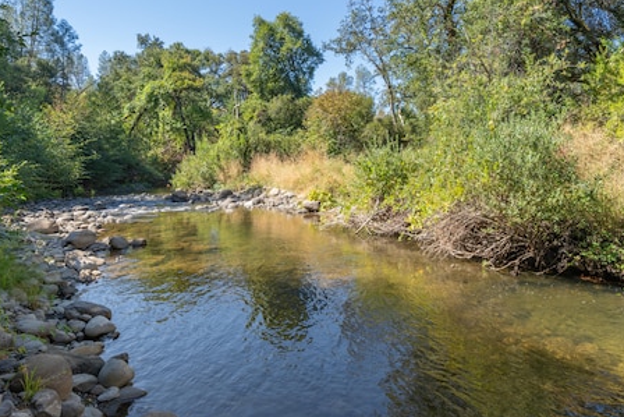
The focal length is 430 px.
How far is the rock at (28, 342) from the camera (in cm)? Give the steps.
Edge pixels: (13, 345), (47, 347)
Physical size ≈ 32.1 cm
Size in pixels = √((47 - 13)² + (347 - 345)²) = 34 px
Depth = focal length × physical size / size in pixels = 430 × 32.1 / 34 = 406.0 cm
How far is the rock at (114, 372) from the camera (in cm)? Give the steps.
Edge pixels: (97, 375), (135, 375)
Physical size ≈ 35.0 cm
Size in pixels = 135 - 97 = 38 px
Depth = focal length × physical size / size in pixels = 430 × 35.0 / 38 = 396.1 cm
